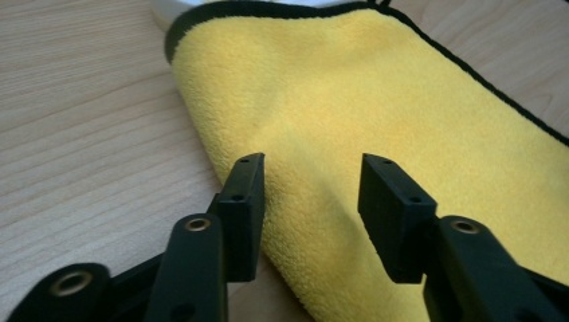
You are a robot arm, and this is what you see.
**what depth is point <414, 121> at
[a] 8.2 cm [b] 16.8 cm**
[b]

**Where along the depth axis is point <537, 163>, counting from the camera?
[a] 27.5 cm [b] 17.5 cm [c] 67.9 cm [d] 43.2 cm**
[b]

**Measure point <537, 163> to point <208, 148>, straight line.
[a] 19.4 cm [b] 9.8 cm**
[a]

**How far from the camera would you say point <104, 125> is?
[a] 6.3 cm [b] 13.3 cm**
[b]

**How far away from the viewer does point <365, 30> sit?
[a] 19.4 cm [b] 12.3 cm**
[a]

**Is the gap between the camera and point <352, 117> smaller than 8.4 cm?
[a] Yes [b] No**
[b]

